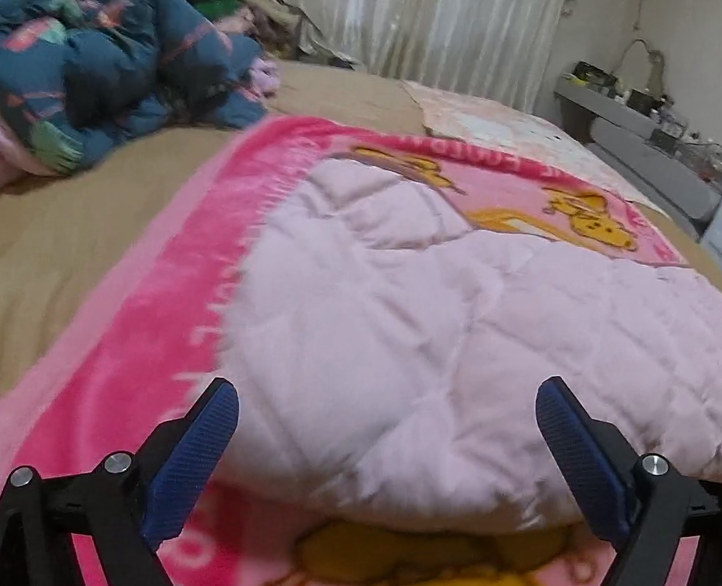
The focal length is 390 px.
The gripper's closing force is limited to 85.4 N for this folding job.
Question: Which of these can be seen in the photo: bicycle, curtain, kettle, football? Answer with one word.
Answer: Curtain

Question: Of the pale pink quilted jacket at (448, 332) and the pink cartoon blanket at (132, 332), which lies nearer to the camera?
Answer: The pale pink quilted jacket

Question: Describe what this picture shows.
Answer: A two-fingered gripper is held over a pale pink quilted item lying on a bright pink cartoon blanket, with bunched blue patterned bedding and a pale curtain behind.

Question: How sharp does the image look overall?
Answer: Somewhat soft and blurry

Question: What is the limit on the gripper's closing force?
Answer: The closing force is limited to 85.4 N.

